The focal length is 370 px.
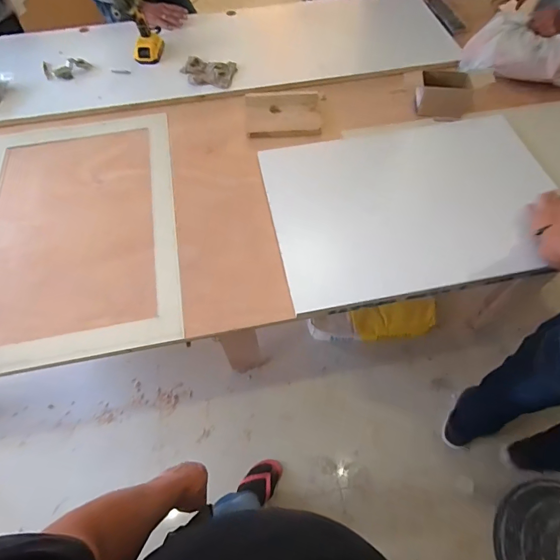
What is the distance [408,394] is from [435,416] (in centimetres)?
11.5

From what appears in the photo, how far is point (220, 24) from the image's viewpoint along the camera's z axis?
1.343m

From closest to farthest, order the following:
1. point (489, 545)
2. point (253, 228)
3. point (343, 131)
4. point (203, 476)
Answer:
point (203, 476) → point (253, 228) → point (343, 131) → point (489, 545)

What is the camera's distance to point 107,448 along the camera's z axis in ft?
4.499

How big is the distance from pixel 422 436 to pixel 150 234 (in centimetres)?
116.8

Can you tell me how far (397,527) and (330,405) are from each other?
0.438m

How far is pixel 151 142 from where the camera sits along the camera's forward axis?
1.021 meters

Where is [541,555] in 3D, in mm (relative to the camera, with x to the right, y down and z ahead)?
(806, 850, 1153)

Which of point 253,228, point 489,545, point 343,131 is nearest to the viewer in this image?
point 253,228

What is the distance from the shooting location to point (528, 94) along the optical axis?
1.148 m

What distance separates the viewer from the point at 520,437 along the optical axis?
120.7 centimetres

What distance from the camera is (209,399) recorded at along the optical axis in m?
1.422

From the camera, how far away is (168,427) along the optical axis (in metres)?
1.394

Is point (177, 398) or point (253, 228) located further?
point (177, 398)

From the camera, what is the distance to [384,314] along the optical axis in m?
1.514

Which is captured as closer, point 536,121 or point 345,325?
point 536,121

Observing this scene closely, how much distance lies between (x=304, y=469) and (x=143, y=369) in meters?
0.722

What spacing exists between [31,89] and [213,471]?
4.439 feet

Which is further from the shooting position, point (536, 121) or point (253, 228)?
point (536, 121)

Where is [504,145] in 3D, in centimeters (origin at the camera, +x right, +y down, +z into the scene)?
(58.6, -35.1, 96.9)

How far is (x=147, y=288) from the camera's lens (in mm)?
793

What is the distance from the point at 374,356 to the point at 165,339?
3.224ft

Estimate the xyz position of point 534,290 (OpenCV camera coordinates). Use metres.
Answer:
(0.916, 0.039, 1.339)
